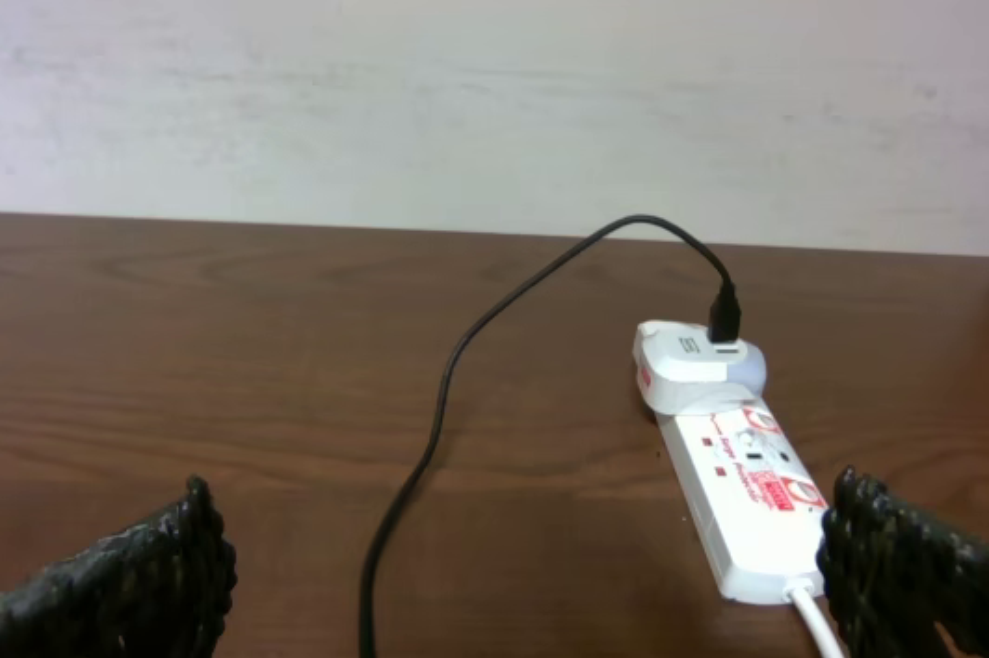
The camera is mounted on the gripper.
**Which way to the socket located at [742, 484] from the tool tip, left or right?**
Aligning the TCP with the socket located at [742, 484] requires a shift to the right.

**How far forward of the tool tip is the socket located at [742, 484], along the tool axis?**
Ignoring sideways offset, the socket located at [742, 484] is ahead of the fingertips along the gripper's axis by 16.3 centimetres.

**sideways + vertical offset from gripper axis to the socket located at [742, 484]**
Aligning the claw with the socket located at [742, 484] in the gripper's frame takes 10.9 centimetres right and 11.9 centimetres down.

